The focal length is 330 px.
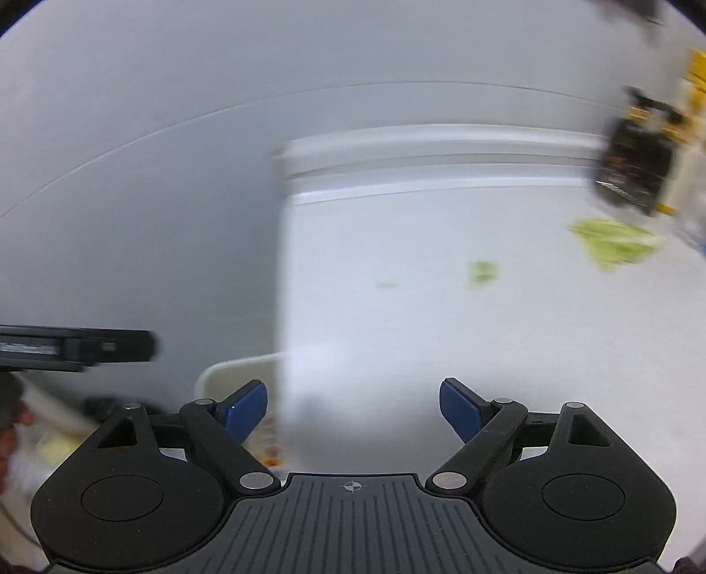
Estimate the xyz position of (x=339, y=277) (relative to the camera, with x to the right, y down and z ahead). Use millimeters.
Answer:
(-14, -24, 256)

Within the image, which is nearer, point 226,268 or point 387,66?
point 387,66

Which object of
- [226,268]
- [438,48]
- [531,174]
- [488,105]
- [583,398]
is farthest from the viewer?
[226,268]

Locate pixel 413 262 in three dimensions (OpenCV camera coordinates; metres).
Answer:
(0.044, -0.036, 0.260)

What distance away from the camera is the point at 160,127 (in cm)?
24.0

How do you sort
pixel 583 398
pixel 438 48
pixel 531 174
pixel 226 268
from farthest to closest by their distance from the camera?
pixel 226 268 > pixel 531 174 > pixel 438 48 > pixel 583 398

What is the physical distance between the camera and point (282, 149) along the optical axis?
0.942 ft

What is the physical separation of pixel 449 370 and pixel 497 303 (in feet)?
0.222

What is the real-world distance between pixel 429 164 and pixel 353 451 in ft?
0.901

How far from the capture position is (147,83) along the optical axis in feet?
0.656

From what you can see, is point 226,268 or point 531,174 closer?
point 531,174

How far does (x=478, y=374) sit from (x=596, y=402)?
0.094 meters

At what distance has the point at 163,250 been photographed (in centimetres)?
35.3

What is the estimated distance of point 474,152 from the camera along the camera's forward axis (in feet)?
0.983

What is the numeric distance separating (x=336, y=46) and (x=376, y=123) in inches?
3.45

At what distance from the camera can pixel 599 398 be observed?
18.0 cm

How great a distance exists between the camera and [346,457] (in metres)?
0.179

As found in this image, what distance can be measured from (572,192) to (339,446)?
36.6cm

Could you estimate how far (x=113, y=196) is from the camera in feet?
0.920

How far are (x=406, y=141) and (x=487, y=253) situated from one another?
0.434 ft

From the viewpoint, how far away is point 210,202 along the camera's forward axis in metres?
0.319

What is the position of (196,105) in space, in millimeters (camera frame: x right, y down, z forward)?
(-147, -185, 233)

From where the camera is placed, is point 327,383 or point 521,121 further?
point 521,121
